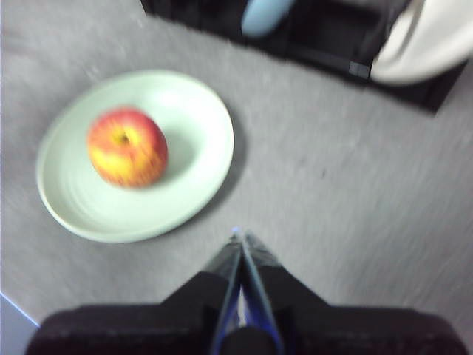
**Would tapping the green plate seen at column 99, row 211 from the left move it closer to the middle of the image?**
yes

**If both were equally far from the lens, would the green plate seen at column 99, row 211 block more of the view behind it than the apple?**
yes

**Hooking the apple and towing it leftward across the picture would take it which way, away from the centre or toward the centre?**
away from the centre

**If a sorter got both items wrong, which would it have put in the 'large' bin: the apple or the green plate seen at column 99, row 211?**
the apple

